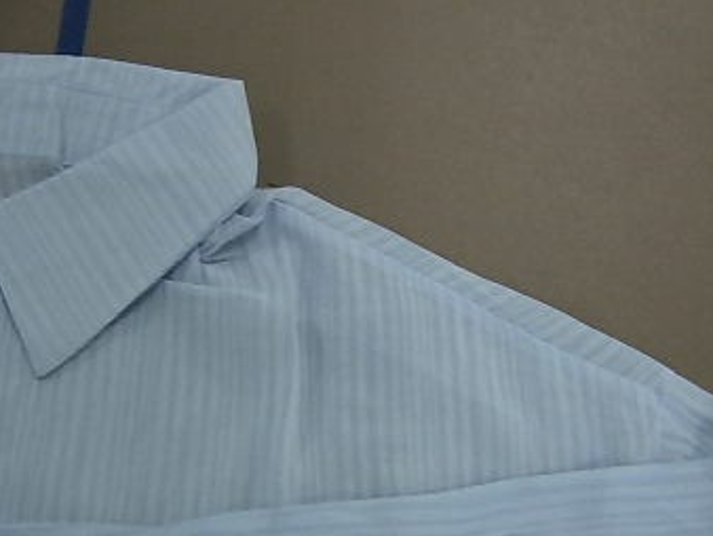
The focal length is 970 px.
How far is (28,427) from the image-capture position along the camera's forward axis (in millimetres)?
320

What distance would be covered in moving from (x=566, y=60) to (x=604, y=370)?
120 millimetres

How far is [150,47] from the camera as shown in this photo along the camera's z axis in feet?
1.20

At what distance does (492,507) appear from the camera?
1.052ft

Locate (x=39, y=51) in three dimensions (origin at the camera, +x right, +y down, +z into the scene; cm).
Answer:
(-11.9, -8.1, 36.3)

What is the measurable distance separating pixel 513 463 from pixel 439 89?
140mm

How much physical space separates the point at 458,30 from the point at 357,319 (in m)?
0.12

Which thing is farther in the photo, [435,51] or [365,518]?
[435,51]

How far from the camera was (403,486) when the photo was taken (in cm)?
32.3

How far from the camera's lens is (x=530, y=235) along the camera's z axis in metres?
0.35

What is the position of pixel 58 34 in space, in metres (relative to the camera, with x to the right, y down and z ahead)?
(-0.112, -0.088, 0.366)

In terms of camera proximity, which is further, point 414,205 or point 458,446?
point 414,205

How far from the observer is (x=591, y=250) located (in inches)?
13.85

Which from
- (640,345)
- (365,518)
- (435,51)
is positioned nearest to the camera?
(365,518)

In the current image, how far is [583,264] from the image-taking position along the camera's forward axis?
35.0cm

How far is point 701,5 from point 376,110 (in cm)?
13.4

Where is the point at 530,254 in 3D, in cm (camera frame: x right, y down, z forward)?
(6.2, -0.5, 35.0)

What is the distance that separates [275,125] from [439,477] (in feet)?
0.46

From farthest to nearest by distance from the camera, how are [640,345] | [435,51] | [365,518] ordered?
[435,51], [640,345], [365,518]

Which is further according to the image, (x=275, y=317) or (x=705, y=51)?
(x=705, y=51)

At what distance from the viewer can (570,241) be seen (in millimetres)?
352

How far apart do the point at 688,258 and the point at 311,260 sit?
13.4cm

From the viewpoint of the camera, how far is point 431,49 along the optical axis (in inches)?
14.66
